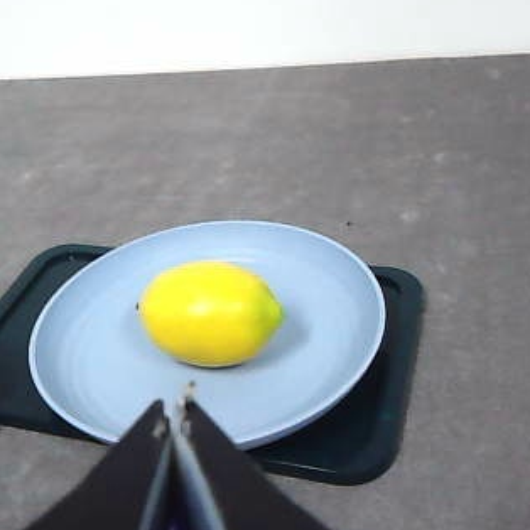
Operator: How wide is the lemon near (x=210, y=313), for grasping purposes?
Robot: Approximately 7.6cm.
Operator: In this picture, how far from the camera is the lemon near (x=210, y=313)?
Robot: Estimated at 38.4cm.
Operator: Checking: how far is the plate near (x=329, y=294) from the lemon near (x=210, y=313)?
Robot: Just about 9.2cm.
